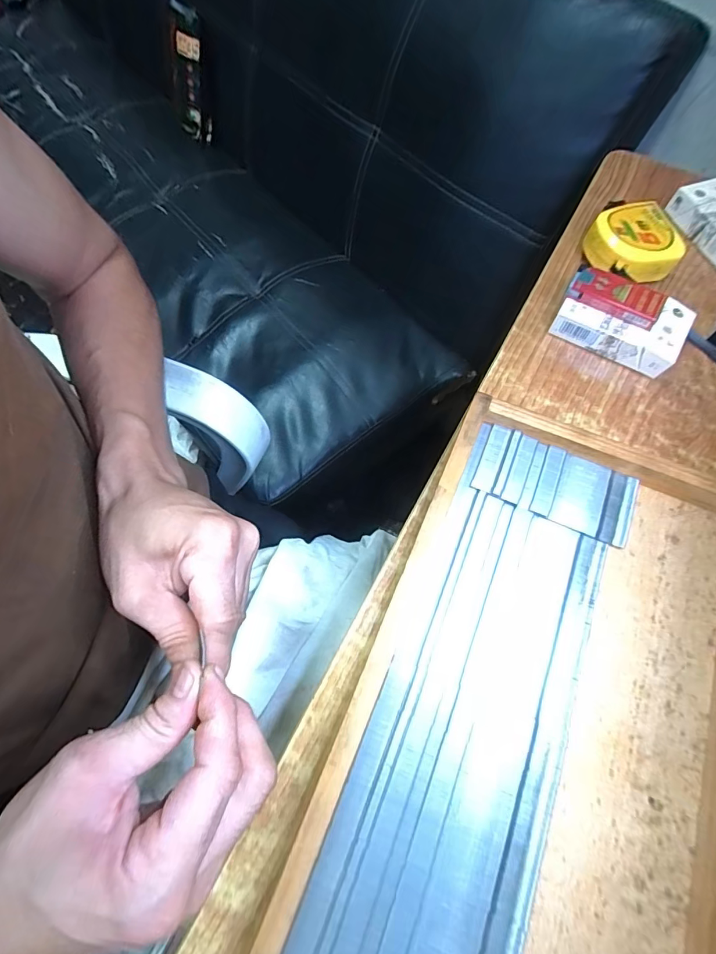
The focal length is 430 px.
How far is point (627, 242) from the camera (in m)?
0.350
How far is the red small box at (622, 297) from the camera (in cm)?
32.9
